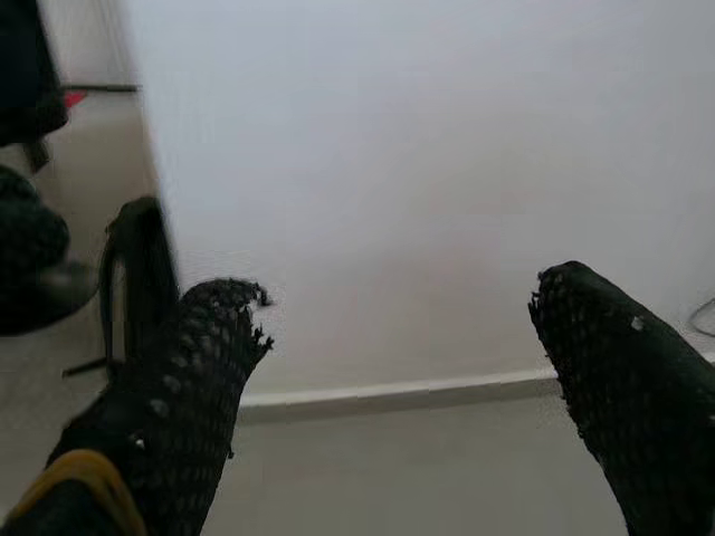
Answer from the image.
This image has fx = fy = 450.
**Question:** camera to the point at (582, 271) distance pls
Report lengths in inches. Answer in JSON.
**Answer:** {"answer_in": 3.8}

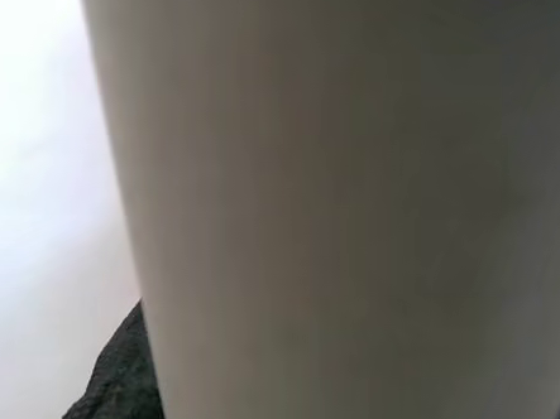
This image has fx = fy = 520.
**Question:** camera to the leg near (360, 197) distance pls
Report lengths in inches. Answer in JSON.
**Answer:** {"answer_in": 1.9}

